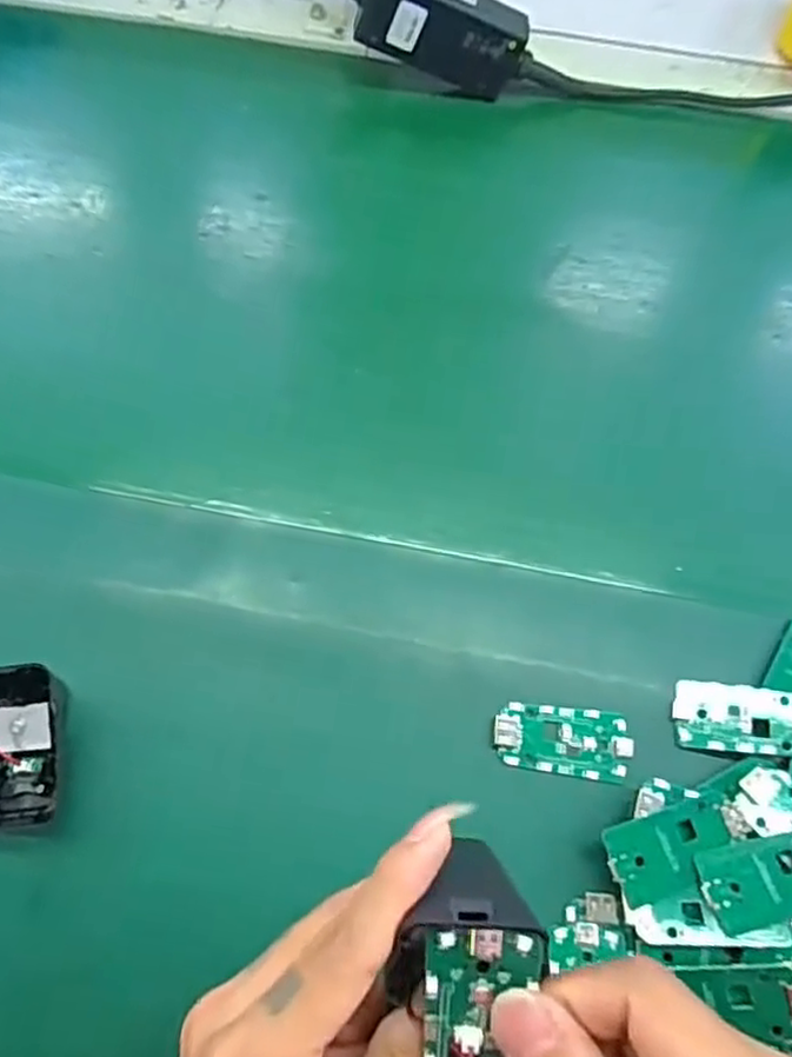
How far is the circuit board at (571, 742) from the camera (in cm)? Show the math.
Edges: (492, 728), (634, 751)
Physical size ≈ 6.8 cm
Apparent size = √((634 - 492)² + (751 - 728)²) = 144 px
Focal length ≈ 750 px
Depth = focal length · physical size / apparent size = 750 · 6.8 / 144 = 35.4 cm
